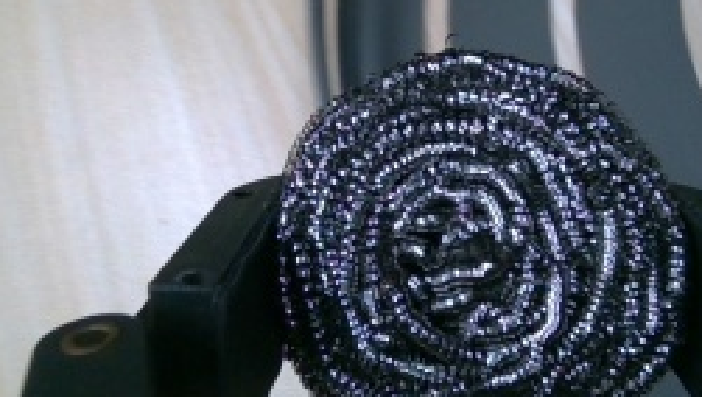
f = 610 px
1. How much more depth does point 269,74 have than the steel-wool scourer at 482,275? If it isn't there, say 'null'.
Around 13.6 cm deeper.
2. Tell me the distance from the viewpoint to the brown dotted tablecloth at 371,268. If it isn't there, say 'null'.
null
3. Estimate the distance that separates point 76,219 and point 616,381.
Roughly 18.6 cm.
